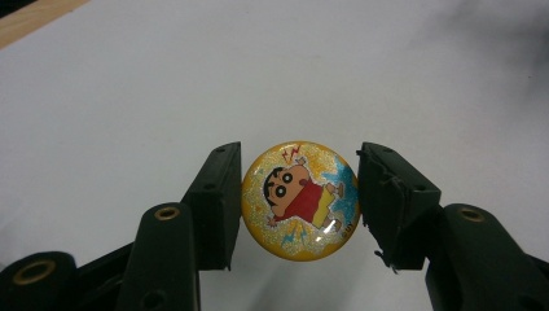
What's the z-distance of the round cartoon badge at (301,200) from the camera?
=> approximately 0.088 meters
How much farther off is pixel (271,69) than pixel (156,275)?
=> approximately 0.183 meters
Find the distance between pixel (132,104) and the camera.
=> approximately 0.217 meters
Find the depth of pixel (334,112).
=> approximately 0.208 meters
